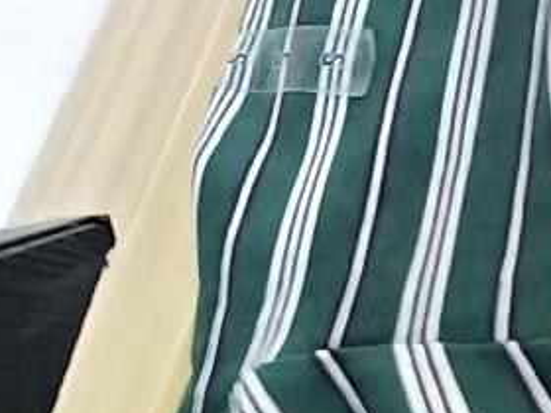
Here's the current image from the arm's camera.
Measured from the camera, pixel (199, 122) sits behind pixel (514, 390) by 25.4 centimeters.
For pixel (48, 335) versus pixel (156, 164), the deeper object is pixel (156, 164).
Measured from the camera, the closer of pixel (435, 390) and pixel (205, 91) is pixel (435, 390).
The direct distance between pixel (514, 390) and pixel (156, 164) works out to 31.2 centimeters.
The camera sees pixel (526, 380) at a depth of 8.6 centimeters.
A straight line from pixel (199, 122) to pixel (205, 91) would be 2.1 centimeters long.
